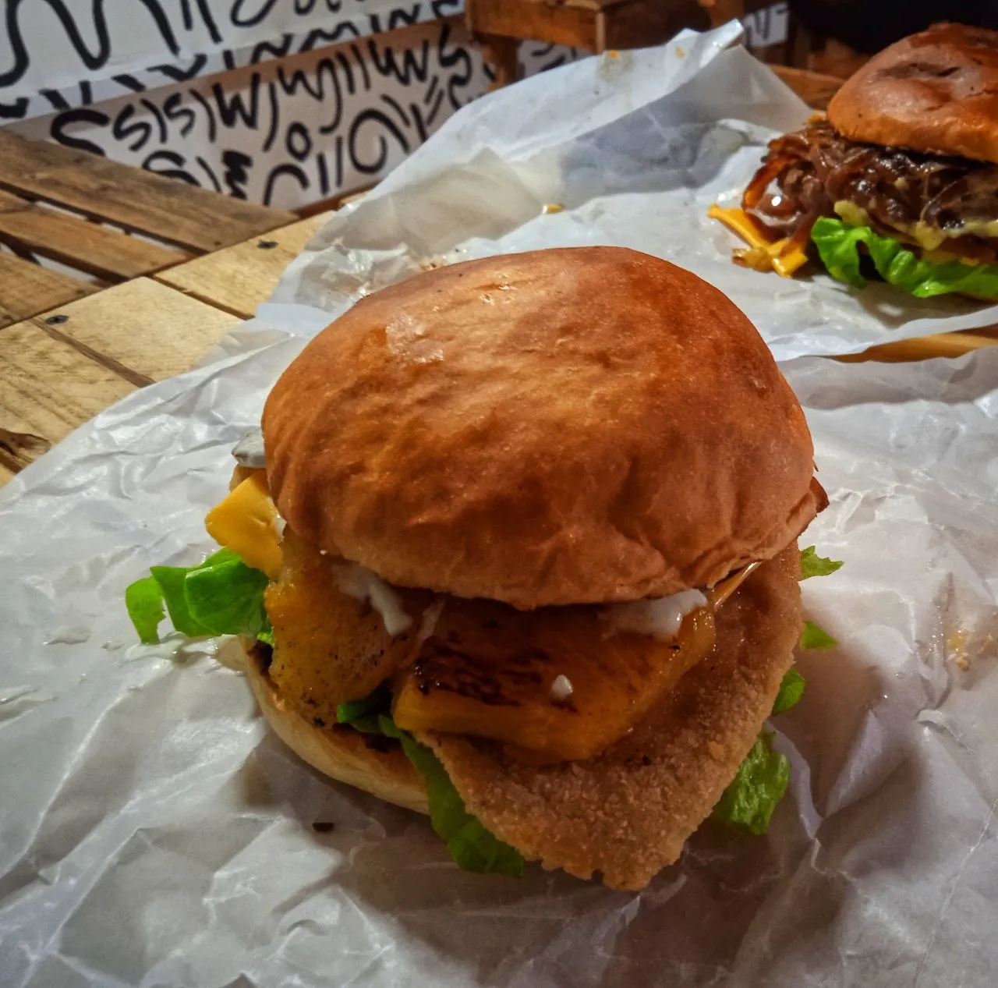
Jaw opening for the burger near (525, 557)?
12.0 cm
